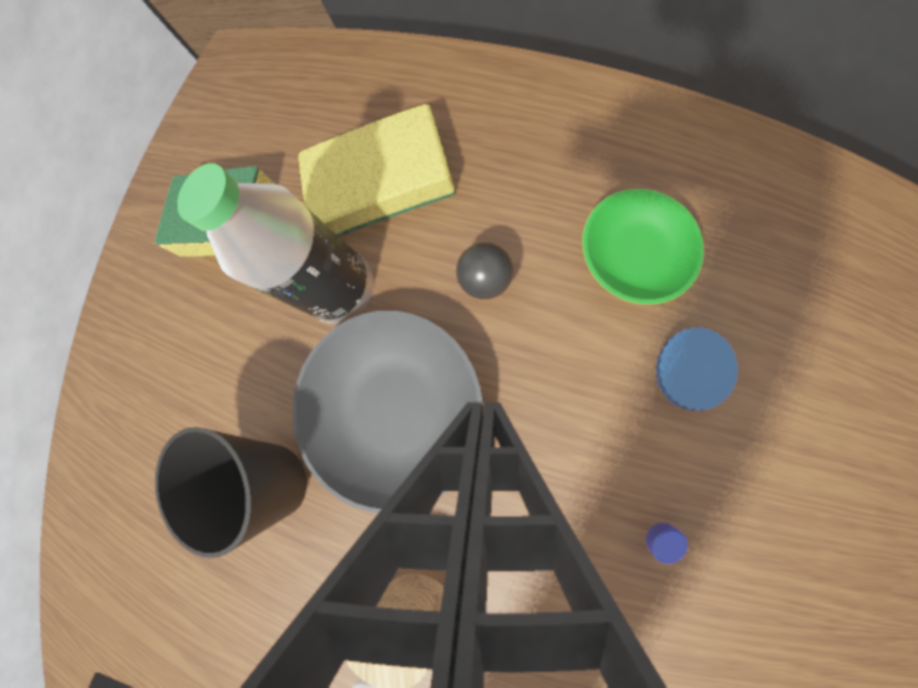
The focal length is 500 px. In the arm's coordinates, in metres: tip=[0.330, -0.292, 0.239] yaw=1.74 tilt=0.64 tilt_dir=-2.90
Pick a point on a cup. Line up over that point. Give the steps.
Cup: at (217, 489)
Going straight down, the gripper lands at: (528, 421)
Offset right in the picture ≈ -0.226 m
Offset up in the picture ≈ -0.055 m
Picture right, in the arm's axes = (cos(yaw), sin(yaw)) = (cos(1.74), sin(1.74)) = (-0.168, 0.986)
Picture up, in the arm's axes = (-sin(yaw), cos(yaw)) = (-0.986, -0.168)
Move = offset right × picture right + offset up × picture up = -0.226 × (-0.168, 0.986) + (-0.055) × (-0.986, -0.168) = (0.092, -0.214) m
New position = tip + move = (0.330, -0.292) + (0.092, -0.214) = (0.422, -0.506) m
Distance to move = √(0.092² + (-0.214)²) = 0.233 m
Already lined up (within 0.02 m)? 0.233 ≥ 0.02, so no
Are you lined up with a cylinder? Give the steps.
Cylinder: at (666, 542)
Going straight down, the gripper lands at: (528, 421)
Offset right in the picture ≈ 0.089 m
Offset up in the picture ≈ -0.082 m
Picture right, in the arm's axes = (cos(yaw), sin(yaw)) = (cos(1.74), sin(1.74)) = (-0.168, 0.986)
Picture up, in the arm's axes = (-sin(yaw), cos(yaw)) = (-0.986, -0.168)
Move = offset right × picture right + offset up × picture up = 0.089 × (-0.168, 0.986) + (-0.082) × (-0.986, -0.168) = (0.066, 0.102) m
New position = tip + move = (0.330, -0.292) + (0.066, 0.102) = (0.396, -0.190) m
Distance to move = √(0.066² + 0.102²) = 0.121 m
Lined up (within 0.02 m)? 0.121 ≥ 0.02, so no
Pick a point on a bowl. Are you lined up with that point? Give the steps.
Bowl: at (377, 403)
Going straight down, the gripper lands at: (528, 421)
Offset right in the picture ≈ -0.107 m
Offset up in the picture ≈ 0.012 m
Picture right, in the arm's axes = (cos(yaw), sin(yaw)) = (cos(1.74), sin(1.74)) = (-0.168, 0.986)
Picture up, in the arm's axes = (-sin(yaw), cos(yaw)) = (-0.986, -0.168)
Move = offset right × picture right + offset up × picture up = -0.107 × (-0.168, 0.986) + 0.012 × (-0.986, -0.168) = (0.006, -0.108) m
New position = tip + move = (0.330, -0.292) + (0.006, -0.108) = (0.336, -0.400) m
Distance to move = √(0.006² + (-0.108)²) = 0.108 m
Lined up (within 0.02 m)? 0.108 ≥ 0.02, so no
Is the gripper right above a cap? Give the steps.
Cap: at (696, 369)
Going straight down, the gripper lands at: (528, 421)
Offset right in the picture ≈ 0.115 m
Offset up in the picture ≈ 0.032 m
Picture right, in the arm's axes = (cos(yaw), sin(yaw)) = (cos(1.74), sin(1.74)) = (-0.168, 0.986)
Picture up, in the arm's axes = (-sin(yaw), cos(yaw)) = (-0.986, -0.168)
Move = offset right × picture right + offset up × picture up = 0.115 × (-0.168, 0.986) + 0.032 × (-0.986, -0.168) = (-0.051, 0.108) m
New position = tip + move = (0.330, -0.292) + (-0.051, 0.108) = (0.279, -0.184) m
Distance to move = √((-0.051)² + 0.108²) = 0.119 m
Lined up (within 0.02 m)? 0.119 ≥ 0.02, so no
